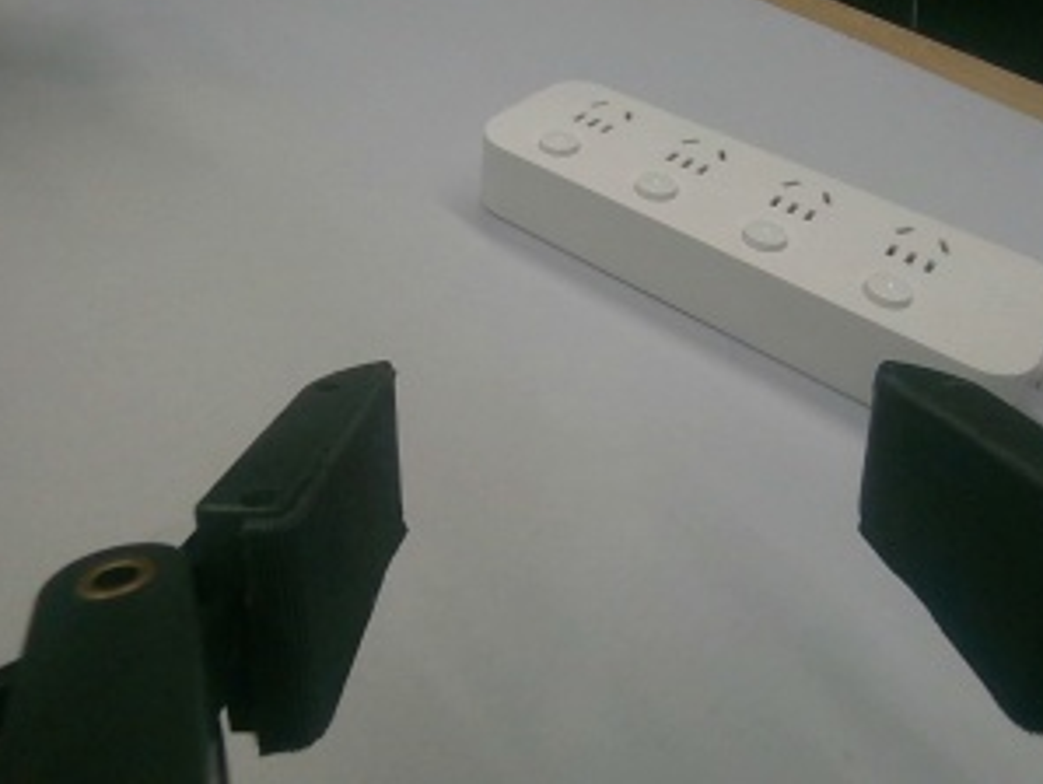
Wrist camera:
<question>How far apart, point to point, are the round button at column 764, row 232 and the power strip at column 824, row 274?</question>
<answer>roughly 0.024 m</answer>
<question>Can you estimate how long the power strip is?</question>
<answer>roughly 0.189 m</answer>
